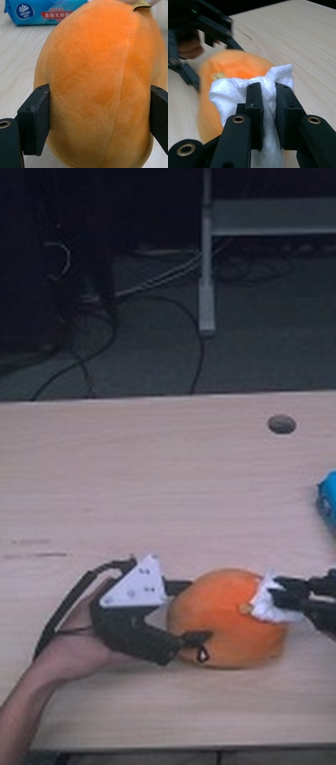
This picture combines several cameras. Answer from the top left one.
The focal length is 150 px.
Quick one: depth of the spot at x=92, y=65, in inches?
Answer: About 2.9 in.
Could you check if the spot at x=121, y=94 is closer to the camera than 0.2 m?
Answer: Yes.
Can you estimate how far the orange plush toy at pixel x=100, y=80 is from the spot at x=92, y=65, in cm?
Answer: Roughly 0.9 cm.
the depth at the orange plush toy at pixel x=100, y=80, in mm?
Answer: About 72 mm from the camera.
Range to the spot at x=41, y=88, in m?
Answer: The spot at x=41, y=88 sits about 0.087 m away.
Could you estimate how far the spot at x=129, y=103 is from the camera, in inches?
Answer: Roughly 2.9 in.
